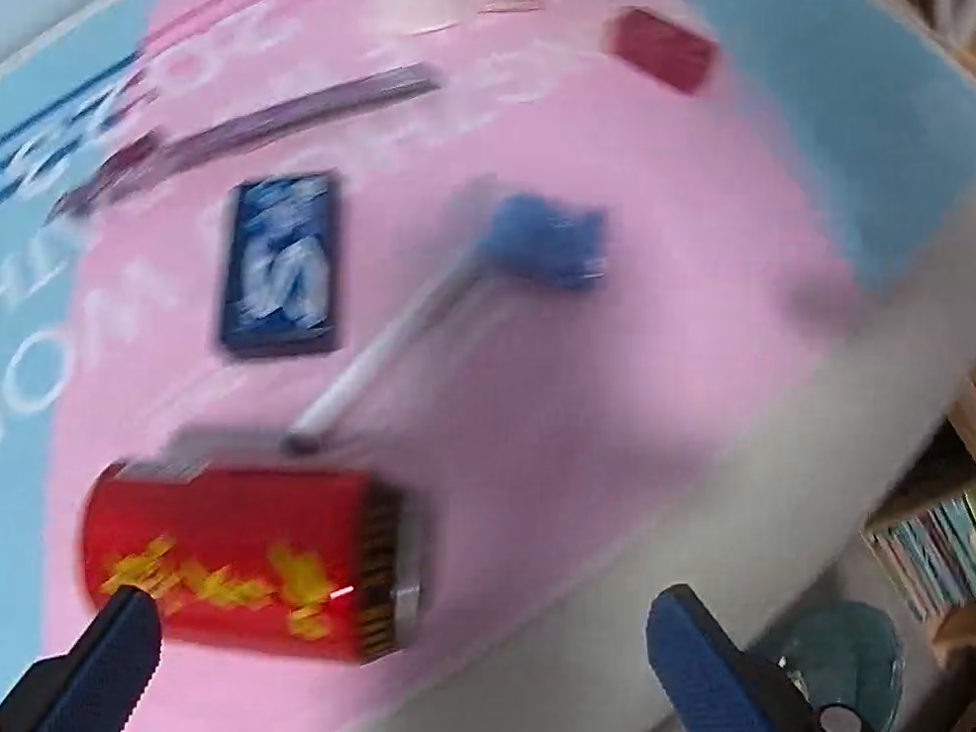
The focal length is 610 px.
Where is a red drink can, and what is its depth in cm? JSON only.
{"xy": [252, 568], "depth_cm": 16.8}
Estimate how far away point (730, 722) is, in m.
0.074
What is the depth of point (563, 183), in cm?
27.7
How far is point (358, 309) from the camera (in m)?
0.266
